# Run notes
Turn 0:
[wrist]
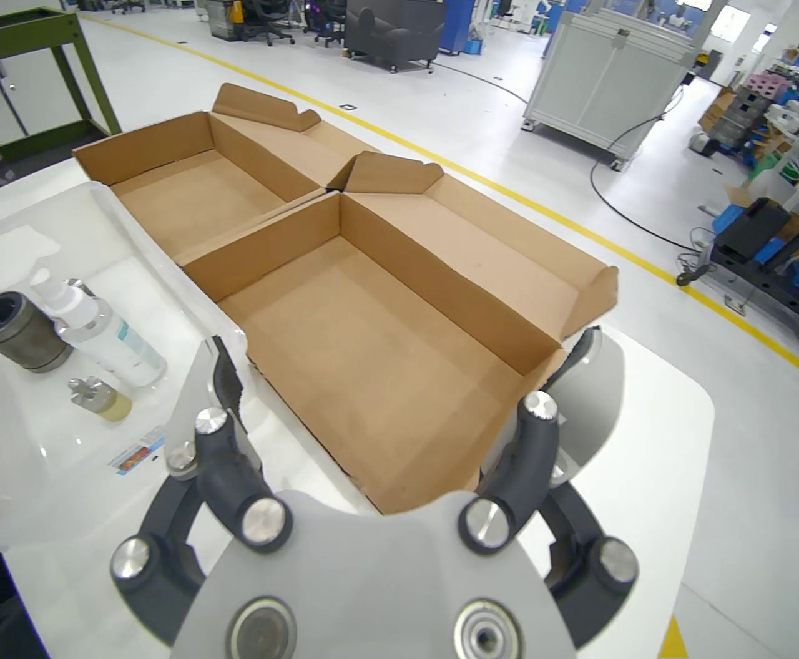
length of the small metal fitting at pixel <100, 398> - 57 millimeters.
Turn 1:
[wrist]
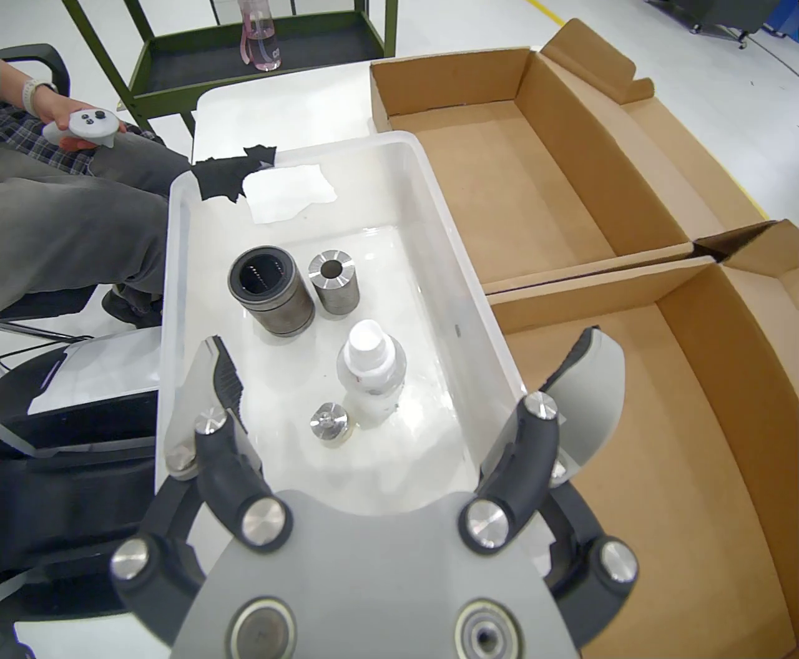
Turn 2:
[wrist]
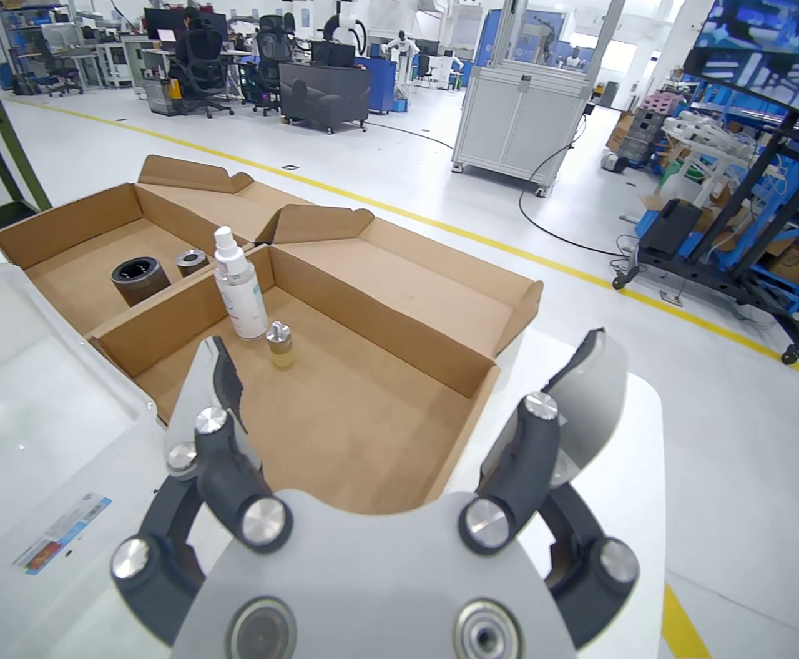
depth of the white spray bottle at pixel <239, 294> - 314 millimeters.
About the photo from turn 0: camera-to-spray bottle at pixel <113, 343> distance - 235 millimeters.
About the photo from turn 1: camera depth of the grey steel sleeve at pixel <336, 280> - 242 millimeters.
